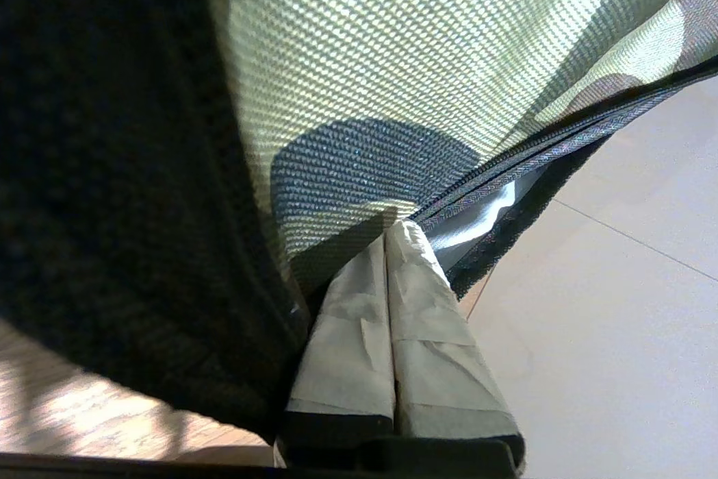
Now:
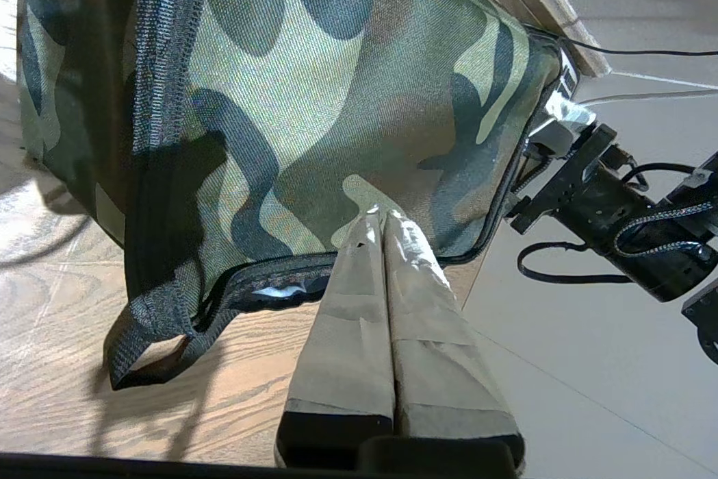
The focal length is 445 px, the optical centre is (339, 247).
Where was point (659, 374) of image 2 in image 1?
out of view
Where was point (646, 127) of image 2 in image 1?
out of view
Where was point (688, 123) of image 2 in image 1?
out of view
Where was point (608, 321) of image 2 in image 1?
out of view
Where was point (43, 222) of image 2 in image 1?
out of view
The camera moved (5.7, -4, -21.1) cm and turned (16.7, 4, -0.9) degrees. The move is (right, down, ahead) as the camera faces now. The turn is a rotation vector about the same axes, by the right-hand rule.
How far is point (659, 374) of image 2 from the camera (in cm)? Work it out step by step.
Match in image 1: out of view, so can't triangulate
Estimated depth ~ 69.2 cm
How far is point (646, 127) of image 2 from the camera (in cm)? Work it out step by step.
Match in image 1: out of view, so can't triangulate
Estimated depth ~ 69.9 cm
